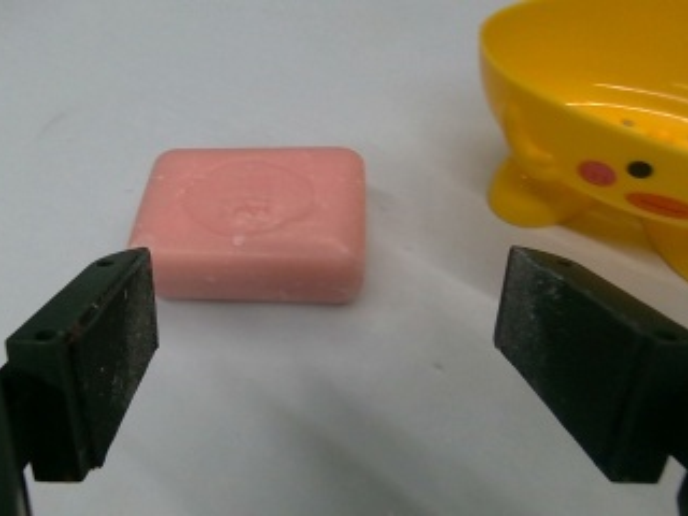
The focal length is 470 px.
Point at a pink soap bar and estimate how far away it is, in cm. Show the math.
Pixel: (254, 224)
Edges: (137, 219), (364, 226)
Size in the image = sqrt((364 - 137)^2 + (226 - 219)^2) = 227 px
Physical size: about 7.4 cm
Depth = focal length * physical size / size in the image = 470 * 7.4 / 227 = 15.3 cm
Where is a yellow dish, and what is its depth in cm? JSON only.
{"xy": [626, 130], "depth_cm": 11.4}
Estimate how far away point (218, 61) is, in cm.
24.5
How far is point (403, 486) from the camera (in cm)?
12.8
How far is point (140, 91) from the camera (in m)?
0.238
